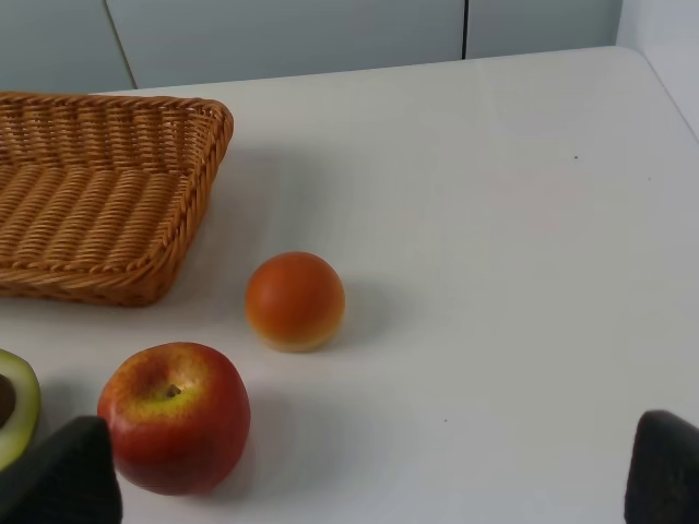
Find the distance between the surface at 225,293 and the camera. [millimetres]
roughly 483 millimetres
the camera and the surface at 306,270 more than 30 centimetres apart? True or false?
true
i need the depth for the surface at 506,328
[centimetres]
roughly 44.5 centimetres
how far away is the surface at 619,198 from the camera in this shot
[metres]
roughly 0.520 metres
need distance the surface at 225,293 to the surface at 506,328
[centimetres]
roughly 20.2 centimetres
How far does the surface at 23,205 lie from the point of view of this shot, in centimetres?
roughly 54.0 centimetres
